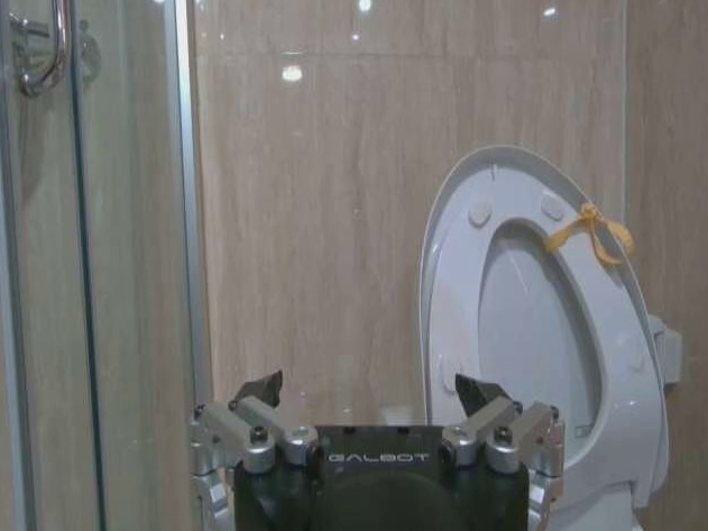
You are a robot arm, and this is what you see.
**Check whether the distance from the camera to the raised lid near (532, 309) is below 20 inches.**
no

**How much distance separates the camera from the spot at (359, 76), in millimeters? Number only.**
805

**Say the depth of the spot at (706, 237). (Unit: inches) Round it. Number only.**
29

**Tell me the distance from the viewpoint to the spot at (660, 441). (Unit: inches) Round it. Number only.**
20

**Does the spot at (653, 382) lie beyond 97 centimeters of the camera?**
no

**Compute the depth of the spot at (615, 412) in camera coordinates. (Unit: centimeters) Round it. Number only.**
53

